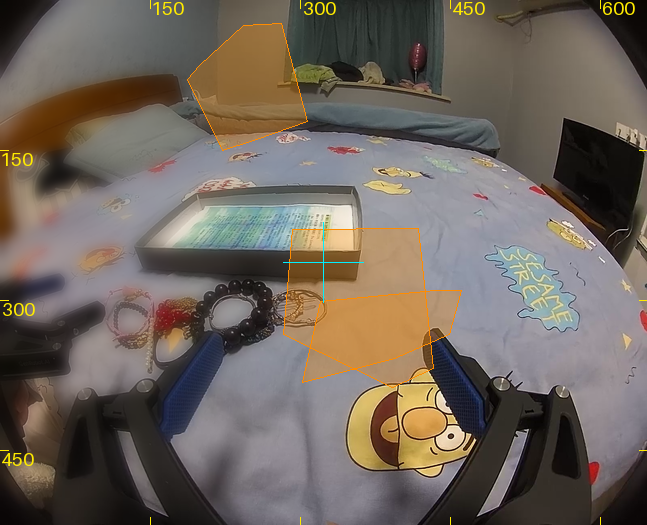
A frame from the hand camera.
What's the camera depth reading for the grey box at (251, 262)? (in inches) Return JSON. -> {"result_in": 10.1}
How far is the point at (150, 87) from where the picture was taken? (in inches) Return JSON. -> {"result_in": 40.5}
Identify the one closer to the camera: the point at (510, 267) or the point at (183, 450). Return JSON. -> {"result": "point at (183, 450)"}
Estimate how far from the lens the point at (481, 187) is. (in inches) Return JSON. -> {"result_in": 20.8}
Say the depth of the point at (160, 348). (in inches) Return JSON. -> {"result_in": 7.6}
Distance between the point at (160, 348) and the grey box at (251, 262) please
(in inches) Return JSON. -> {"result_in": 5.2}
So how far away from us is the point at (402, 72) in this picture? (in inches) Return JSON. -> {"result_in": 80.7}
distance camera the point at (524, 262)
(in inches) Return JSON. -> {"result_in": 10.7}
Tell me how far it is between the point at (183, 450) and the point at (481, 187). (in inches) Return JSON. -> {"result_in": 29.1}
